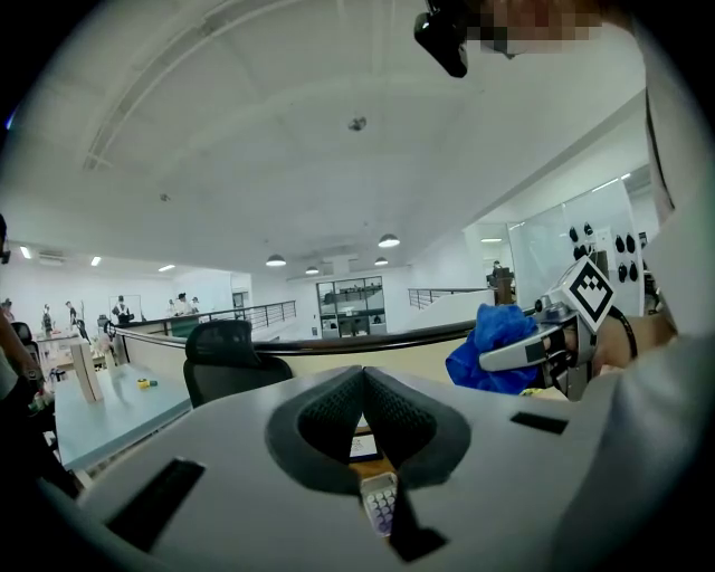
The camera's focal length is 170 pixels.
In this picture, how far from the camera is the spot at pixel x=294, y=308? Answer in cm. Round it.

645 centimetres or so.

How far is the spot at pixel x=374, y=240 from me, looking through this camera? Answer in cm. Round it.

530 centimetres.

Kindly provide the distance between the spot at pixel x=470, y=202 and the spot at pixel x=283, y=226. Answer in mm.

Around 4304 millimetres, point to point.

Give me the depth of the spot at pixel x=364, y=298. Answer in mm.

Depth: 6332 millimetres.

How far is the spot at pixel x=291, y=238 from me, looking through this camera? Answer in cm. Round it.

That's 483 centimetres.

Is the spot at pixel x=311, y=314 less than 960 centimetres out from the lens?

Yes

